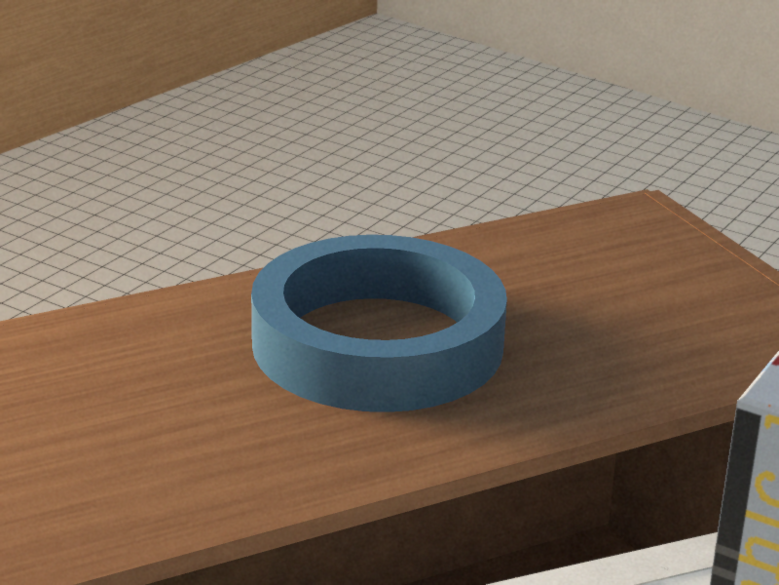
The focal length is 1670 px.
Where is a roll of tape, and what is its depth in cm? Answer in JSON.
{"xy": [378, 363], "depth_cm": 61.7}
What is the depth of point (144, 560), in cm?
54.5
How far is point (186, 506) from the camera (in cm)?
57.1
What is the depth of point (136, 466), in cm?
59.1
